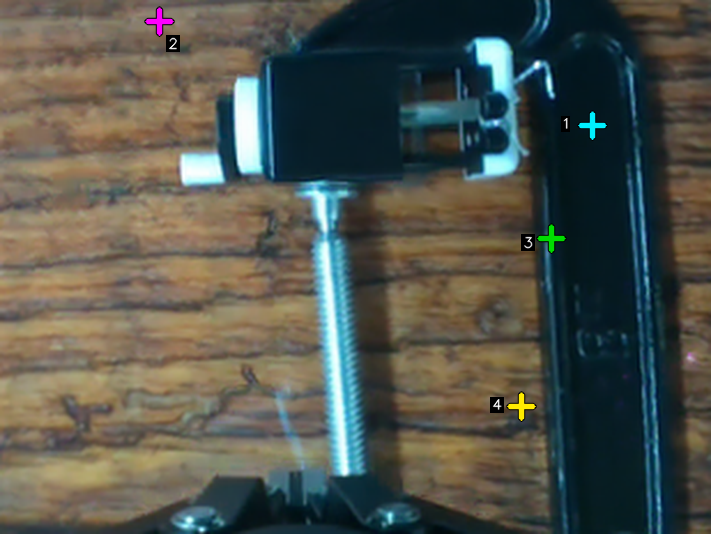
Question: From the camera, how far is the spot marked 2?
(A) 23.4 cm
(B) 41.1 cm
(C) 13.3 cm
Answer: (B)

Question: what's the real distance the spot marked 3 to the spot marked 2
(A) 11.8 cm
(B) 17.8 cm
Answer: (B)

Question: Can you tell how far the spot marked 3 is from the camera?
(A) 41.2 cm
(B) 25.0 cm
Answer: (A)

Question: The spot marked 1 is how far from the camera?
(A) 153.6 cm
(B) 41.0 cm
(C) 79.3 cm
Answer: (B)

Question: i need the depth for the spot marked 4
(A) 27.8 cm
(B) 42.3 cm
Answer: (B)

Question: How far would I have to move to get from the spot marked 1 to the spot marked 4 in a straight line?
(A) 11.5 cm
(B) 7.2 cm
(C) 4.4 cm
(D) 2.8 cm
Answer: (A)

